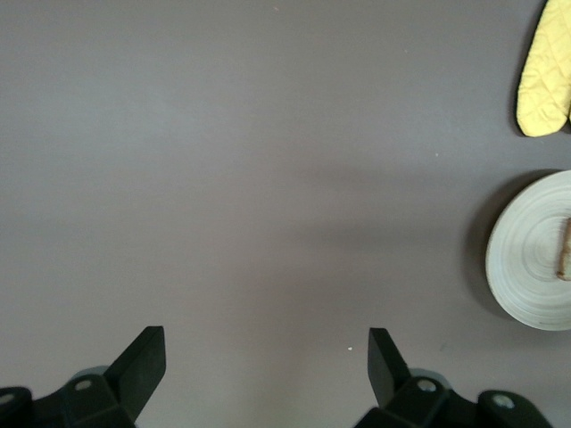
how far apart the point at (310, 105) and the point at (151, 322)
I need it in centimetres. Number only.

47.0

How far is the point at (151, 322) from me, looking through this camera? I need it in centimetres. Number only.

61.9

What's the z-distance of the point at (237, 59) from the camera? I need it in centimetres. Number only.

54.1

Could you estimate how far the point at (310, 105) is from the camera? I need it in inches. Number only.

22.2

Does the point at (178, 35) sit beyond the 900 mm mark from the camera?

No

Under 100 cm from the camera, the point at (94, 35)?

Yes

